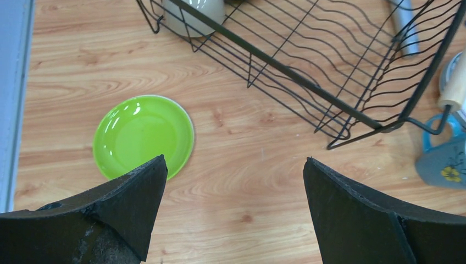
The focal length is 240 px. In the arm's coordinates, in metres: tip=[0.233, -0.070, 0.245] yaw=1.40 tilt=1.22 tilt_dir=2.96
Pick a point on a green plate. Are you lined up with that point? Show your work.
Green plate: pixel (146, 127)
Going straight down, the gripper lands at: (231, 193)
Gap right in the picture: about -0.141 m
Gap up in the picture: about 0.102 m
Picture right, in the arm's axes = (cos(yaw), sin(yaw)) = (cos(1.40), sin(1.40)) = (0.170, 0.985)
Picture up, in the arm's axes = (-sin(yaw), cos(yaw)) = (-0.985, 0.170)
Move = gap right * picture right + gap up * picture up = -0.141 * (0.170, 0.985) + 0.102 * (-0.985, 0.170) = (-0.124, -0.122) m
New position = tip + move = (0.233, -0.070) + (-0.124, -0.122) = (0.109, -0.192) m
Length of the move = sqrt((-0.124)^2 + (-0.122)^2) = 0.174 m
Lined up (within 0.02 m)? 0.174 >= 0.02, so no
